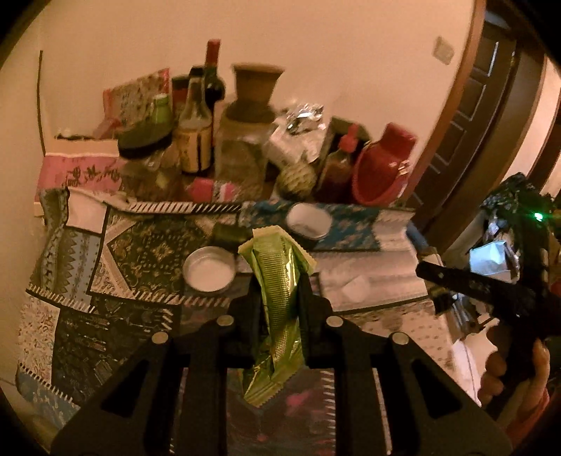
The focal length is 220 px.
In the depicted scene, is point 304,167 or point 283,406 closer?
point 283,406

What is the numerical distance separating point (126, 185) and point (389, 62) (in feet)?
2.293

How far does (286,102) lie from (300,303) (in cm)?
54.9

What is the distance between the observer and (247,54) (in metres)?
0.395

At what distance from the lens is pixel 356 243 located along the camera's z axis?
372 millimetres

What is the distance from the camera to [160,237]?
31.3 cm

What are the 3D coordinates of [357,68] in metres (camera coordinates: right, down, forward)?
(0.210, -0.427, 0.440)

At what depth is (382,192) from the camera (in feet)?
1.126

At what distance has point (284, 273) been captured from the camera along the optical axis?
0.108 m

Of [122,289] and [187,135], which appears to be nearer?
[122,289]

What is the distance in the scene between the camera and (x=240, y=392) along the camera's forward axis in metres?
0.184

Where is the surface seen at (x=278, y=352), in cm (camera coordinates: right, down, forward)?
(-0.1, 6.6, 9.9)

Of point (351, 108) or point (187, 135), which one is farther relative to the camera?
point (351, 108)

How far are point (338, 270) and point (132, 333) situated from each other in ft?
1.023

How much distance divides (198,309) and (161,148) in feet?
0.733

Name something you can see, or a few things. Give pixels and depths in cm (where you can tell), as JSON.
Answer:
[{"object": "wall stand crowded bottles", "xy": [196, 130], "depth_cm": 30.9}, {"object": "patterned tablecloth", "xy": [140, 253], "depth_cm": 28.6}, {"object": "brown vase", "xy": [256, 91], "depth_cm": 26.1}, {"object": "red thermos", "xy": [386, 165], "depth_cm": 32.3}, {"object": "crumpled green foil wrapper", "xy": [279, 309], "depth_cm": 10.1}, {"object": "wooden door", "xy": [466, 123]}]

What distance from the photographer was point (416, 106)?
526 millimetres

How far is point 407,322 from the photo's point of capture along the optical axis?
269 mm
